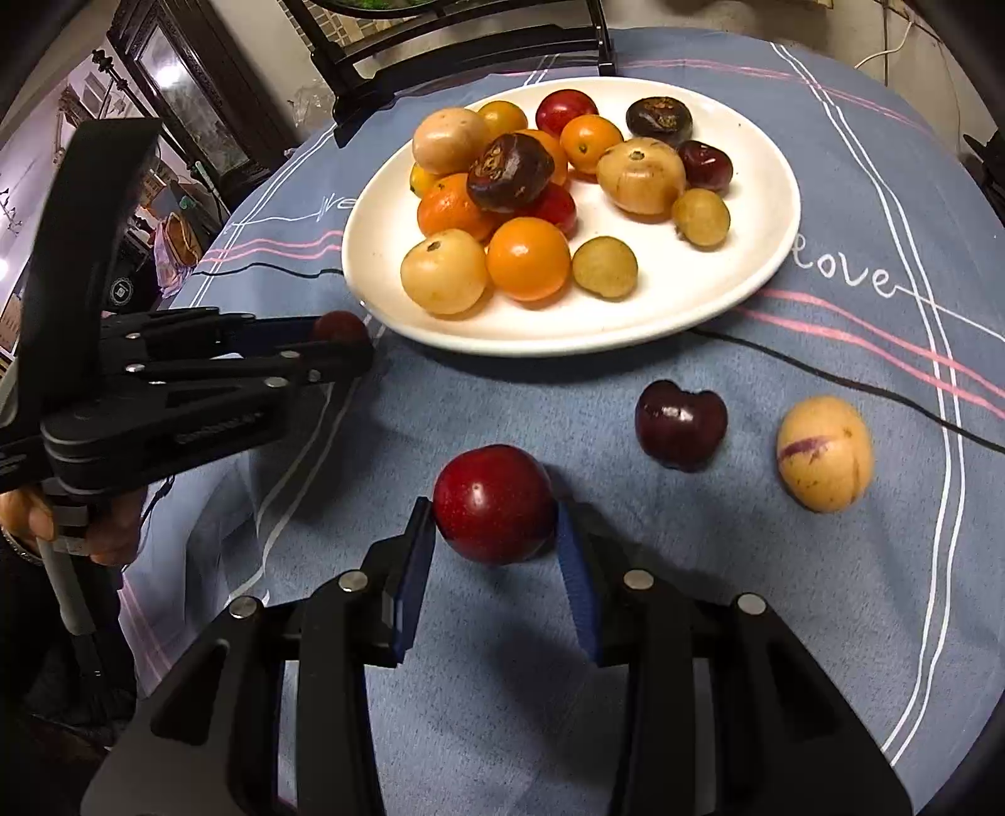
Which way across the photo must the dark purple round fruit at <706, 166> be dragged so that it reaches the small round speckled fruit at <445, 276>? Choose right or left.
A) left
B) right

A)

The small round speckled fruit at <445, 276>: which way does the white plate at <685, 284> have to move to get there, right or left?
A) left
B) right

A)

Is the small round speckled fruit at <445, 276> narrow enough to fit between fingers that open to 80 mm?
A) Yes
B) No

A)

